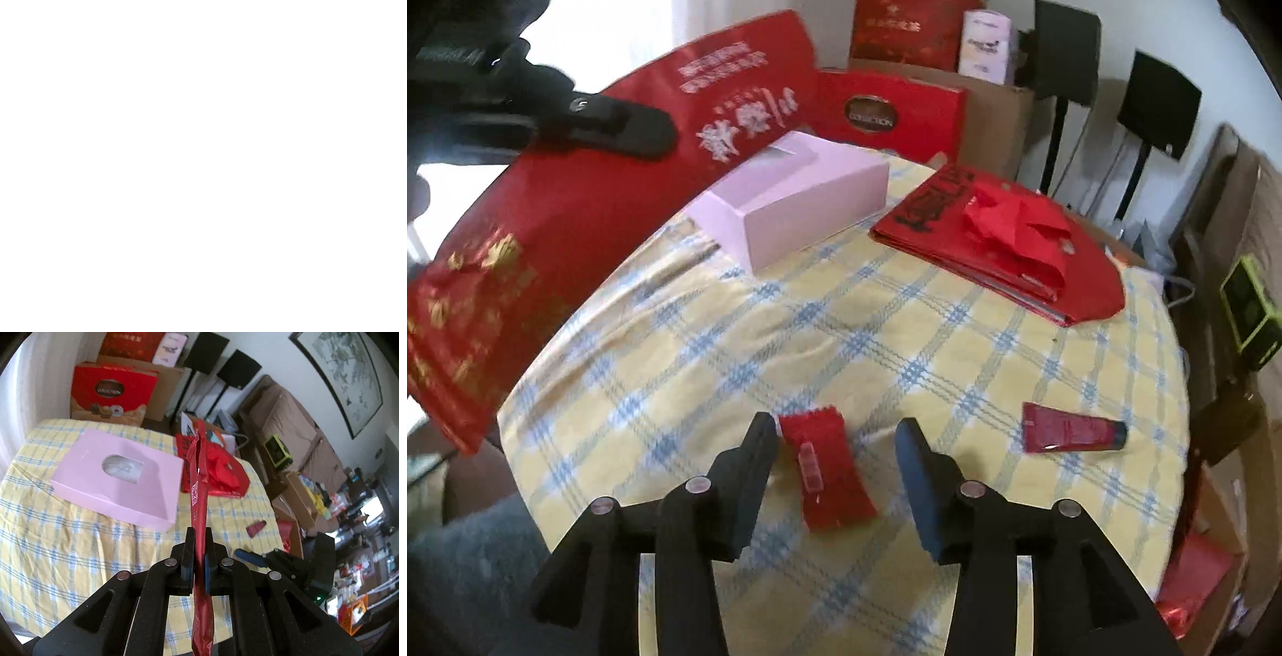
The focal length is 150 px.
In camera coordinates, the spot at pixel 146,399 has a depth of 462 mm.
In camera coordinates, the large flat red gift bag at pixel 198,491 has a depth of 103 mm.
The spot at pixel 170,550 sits 192 mm from the camera.
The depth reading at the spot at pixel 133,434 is 276 mm.
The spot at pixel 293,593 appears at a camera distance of 49 mm.
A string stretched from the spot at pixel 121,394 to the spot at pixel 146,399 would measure 99 mm.
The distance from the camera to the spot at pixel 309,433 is 887 mm.
